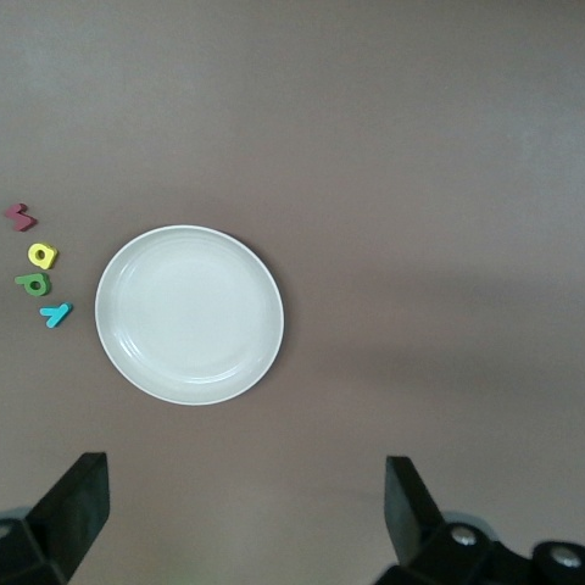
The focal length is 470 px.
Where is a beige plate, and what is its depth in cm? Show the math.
Location: (188, 312)
Edges: (95, 315), (284, 315)
Size in pixels = 284 − 95 = 189 px
Physical size ≈ 20.3 cm
Distance = focal length × physical size ÷ size in pixels = 470 × 20.3 ÷ 189 = 50.5 cm
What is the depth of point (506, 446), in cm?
55.5
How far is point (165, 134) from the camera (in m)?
0.471
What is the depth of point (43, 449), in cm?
57.1
